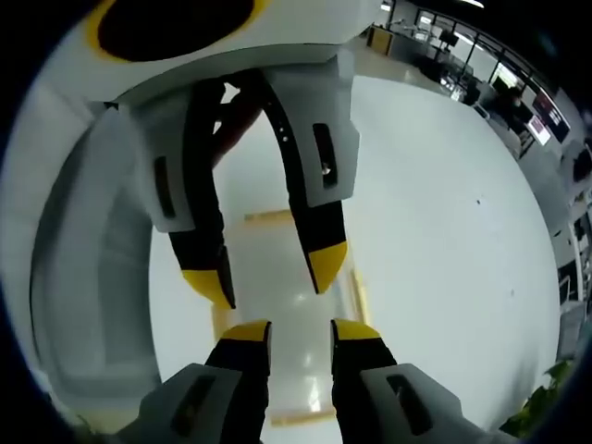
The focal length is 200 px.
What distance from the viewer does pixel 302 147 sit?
0.069 m

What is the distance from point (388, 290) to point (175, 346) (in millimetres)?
271

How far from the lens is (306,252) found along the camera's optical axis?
0.320 ft

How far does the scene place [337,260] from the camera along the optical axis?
102 mm

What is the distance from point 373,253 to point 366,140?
0.701 feet

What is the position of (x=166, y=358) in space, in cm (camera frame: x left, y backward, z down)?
(16.6, -16.2, 16.6)

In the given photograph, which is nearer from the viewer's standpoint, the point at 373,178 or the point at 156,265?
the point at 156,265

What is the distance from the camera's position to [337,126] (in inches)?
2.58

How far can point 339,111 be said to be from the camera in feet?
0.204

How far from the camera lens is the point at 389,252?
23.1 centimetres

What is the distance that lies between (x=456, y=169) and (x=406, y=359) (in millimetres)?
380

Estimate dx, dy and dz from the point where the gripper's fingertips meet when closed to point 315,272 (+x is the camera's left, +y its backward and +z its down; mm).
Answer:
(2, 22, -30)

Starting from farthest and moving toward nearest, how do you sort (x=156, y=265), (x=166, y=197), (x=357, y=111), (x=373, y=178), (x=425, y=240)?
(x=357, y=111)
(x=373, y=178)
(x=425, y=240)
(x=156, y=265)
(x=166, y=197)

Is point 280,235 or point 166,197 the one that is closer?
point 166,197

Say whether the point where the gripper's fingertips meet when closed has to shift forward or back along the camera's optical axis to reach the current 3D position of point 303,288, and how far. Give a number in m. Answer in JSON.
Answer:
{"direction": "forward", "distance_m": 0.084}

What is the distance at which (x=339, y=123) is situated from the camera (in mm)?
65

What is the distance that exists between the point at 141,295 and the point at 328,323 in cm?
27.8

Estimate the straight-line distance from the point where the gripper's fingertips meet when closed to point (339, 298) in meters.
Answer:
0.091

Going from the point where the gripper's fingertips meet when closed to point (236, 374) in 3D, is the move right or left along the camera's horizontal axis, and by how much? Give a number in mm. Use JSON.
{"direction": "left", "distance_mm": 32}

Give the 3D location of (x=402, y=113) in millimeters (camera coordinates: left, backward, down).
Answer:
(-262, -379, -284)

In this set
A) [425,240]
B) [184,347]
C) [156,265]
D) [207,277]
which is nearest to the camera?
[207,277]

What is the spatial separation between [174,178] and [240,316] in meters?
0.177

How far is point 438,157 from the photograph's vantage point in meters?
0.318

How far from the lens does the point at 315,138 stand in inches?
2.82

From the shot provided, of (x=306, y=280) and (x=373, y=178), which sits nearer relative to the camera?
(x=306, y=280)

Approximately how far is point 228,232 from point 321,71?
0.217 m

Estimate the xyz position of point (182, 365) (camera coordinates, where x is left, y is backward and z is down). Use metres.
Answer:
(0.141, -0.162, 0.170)
